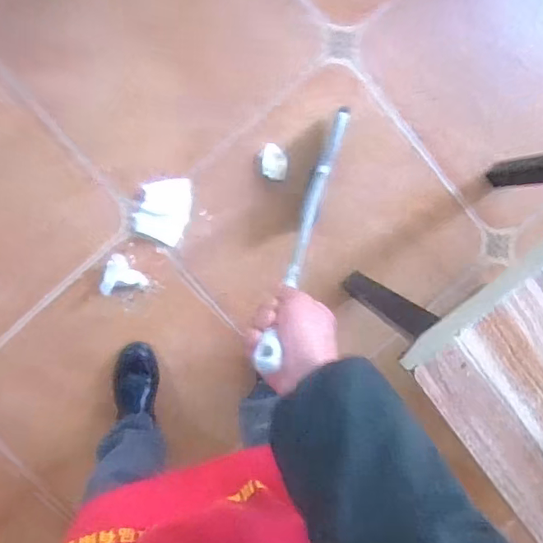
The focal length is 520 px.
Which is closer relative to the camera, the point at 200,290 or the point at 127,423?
the point at 127,423

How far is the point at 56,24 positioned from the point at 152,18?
0.691 ft

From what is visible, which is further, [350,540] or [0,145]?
[0,145]

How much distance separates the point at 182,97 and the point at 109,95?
0.161 metres

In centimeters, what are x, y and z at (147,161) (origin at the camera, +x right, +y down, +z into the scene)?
(-28.7, -25.4, 120.1)

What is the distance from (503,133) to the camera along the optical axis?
1245 mm

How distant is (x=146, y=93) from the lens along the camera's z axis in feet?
3.835

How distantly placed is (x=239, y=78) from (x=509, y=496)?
1.004 metres

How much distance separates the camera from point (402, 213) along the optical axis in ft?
4.042

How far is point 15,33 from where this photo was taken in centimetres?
113.6

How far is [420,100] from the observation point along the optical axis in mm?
1240

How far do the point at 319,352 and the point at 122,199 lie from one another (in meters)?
0.897

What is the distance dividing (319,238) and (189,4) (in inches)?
23.31

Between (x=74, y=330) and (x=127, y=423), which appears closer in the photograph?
(x=127, y=423)

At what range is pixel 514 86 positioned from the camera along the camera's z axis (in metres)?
1.238

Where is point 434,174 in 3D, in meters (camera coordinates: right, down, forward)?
(0.380, -0.227, 1.207)

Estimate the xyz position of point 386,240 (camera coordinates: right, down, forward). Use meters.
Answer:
(0.276, -0.074, 1.244)

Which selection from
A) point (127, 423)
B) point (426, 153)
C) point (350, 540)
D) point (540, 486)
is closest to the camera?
point (350, 540)

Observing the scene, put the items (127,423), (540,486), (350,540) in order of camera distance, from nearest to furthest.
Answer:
(350,540) < (540,486) < (127,423)

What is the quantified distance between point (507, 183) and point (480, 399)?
2.910 feet

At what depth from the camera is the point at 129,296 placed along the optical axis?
3.974 feet

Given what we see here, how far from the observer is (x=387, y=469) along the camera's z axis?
343 millimetres

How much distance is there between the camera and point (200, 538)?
547 millimetres
